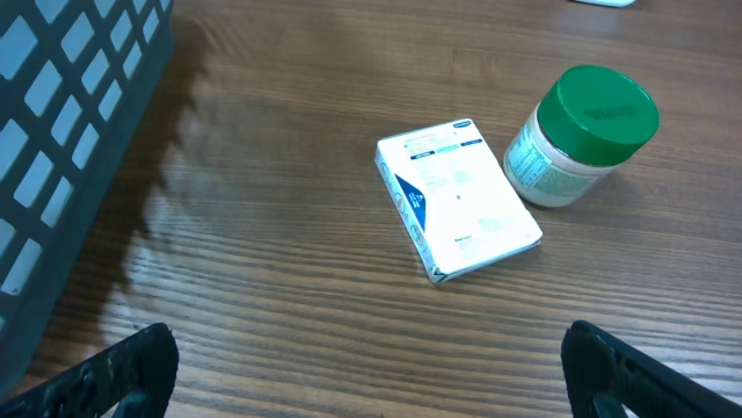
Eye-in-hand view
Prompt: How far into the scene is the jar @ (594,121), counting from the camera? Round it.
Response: About 22 centimeters

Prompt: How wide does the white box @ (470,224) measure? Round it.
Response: About 8 centimeters

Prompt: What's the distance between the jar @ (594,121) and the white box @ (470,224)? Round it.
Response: About 10 centimeters

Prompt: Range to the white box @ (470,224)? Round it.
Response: About 25 centimeters

